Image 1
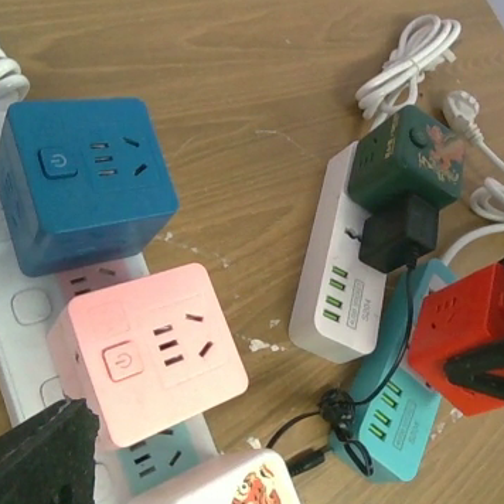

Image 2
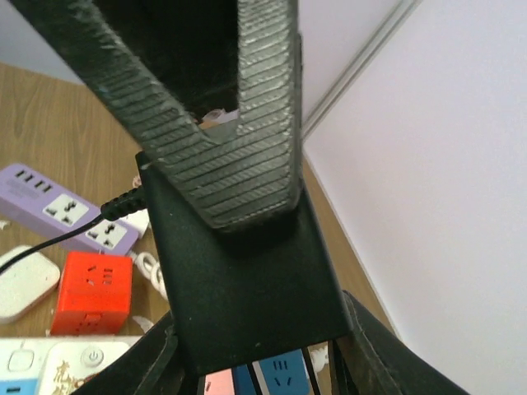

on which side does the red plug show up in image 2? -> Left
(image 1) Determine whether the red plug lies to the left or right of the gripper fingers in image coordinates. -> Right
